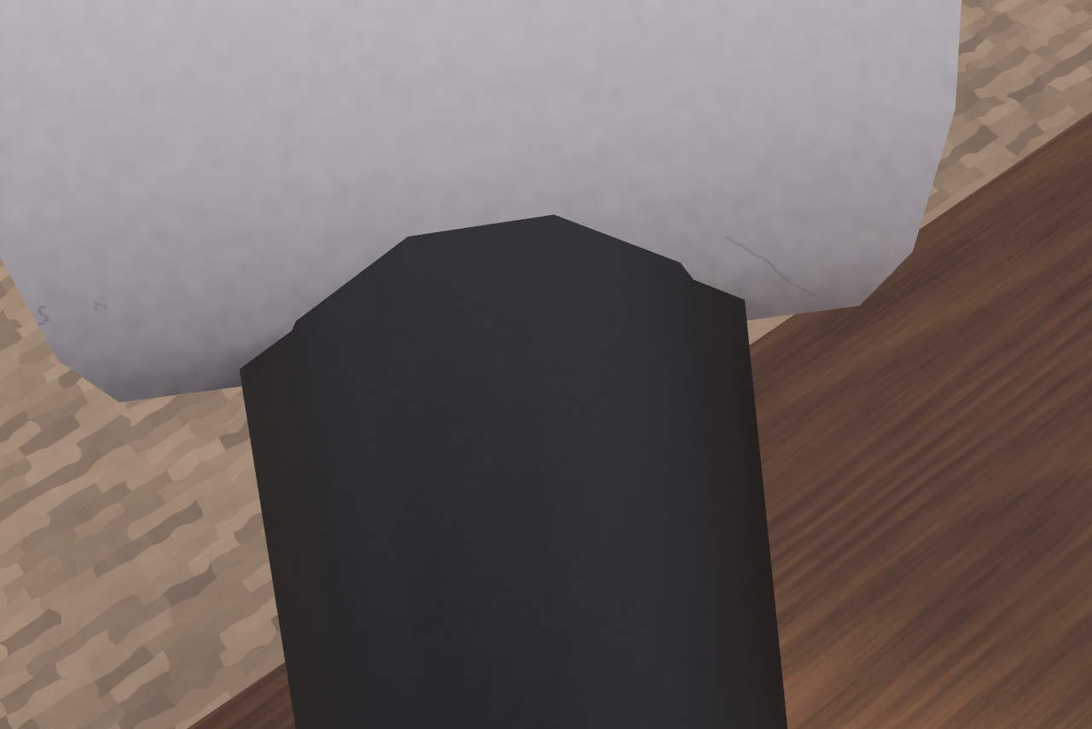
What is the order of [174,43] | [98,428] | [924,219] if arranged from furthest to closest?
[924,219], [98,428], [174,43]

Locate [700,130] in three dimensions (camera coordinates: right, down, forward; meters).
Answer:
(0.014, -0.021, 0.100)

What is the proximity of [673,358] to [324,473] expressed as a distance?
37 mm

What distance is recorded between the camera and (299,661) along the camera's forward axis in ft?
0.401

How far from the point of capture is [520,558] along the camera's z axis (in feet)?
0.354

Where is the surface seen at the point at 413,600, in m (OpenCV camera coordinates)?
(-0.013, 0.023, 0.110)

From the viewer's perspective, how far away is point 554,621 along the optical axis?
10.9 cm

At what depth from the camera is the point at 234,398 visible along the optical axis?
124.5cm

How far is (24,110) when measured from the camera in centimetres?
9.2

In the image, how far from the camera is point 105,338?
0.354ft

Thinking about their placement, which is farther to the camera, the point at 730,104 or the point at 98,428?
the point at 98,428

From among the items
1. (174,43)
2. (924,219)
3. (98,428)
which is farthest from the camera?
(924,219)

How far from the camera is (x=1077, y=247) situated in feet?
1.376

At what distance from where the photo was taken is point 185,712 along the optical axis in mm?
1082

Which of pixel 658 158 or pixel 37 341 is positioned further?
pixel 37 341

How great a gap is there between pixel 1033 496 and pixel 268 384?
32.2 cm

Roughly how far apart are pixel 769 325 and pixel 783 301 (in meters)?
1.186

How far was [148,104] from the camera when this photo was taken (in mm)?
93

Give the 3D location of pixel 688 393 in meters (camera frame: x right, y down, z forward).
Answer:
(0.014, 0.003, 0.113)

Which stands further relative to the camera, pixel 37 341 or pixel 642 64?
pixel 37 341

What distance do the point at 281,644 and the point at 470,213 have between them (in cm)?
108.3

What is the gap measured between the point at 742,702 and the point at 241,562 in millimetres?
1100

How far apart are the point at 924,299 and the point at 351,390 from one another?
0.340 meters
